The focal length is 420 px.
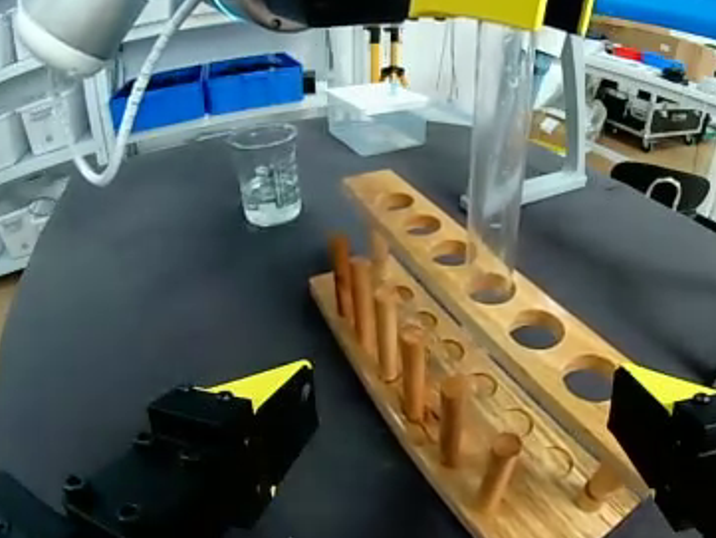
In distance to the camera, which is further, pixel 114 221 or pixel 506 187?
pixel 114 221

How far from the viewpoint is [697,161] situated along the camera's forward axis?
238.7cm

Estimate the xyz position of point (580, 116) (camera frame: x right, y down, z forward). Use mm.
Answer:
(230, -161, 375)

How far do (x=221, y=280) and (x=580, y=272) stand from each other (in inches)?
11.57

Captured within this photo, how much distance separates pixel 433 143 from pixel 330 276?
1.074ft

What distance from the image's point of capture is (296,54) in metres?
2.108

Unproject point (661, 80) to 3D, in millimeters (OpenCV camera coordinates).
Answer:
(1234, -785, 1275)

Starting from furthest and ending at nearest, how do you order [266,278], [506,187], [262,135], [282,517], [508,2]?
[262,135] → [266,278] → [282,517] → [506,187] → [508,2]

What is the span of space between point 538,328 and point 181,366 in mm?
242

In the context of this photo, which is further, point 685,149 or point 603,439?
point 685,149

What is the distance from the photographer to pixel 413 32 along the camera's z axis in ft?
7.345

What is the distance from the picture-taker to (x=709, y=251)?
302mm

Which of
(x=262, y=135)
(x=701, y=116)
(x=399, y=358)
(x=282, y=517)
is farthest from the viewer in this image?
(x=701, y=116)

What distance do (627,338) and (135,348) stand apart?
0.348 m

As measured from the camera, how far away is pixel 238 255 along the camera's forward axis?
363mm

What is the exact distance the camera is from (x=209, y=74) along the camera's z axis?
1814 mm

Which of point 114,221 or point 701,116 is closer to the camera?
point 114,221

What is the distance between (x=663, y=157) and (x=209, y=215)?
323.8 centimetres

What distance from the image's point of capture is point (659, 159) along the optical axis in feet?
7.939

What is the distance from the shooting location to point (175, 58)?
188.4cm

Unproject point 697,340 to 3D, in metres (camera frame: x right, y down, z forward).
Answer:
(0.235, 0.060, 0.224)

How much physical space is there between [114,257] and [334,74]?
6.584 ft

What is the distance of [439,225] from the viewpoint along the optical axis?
0.221 m
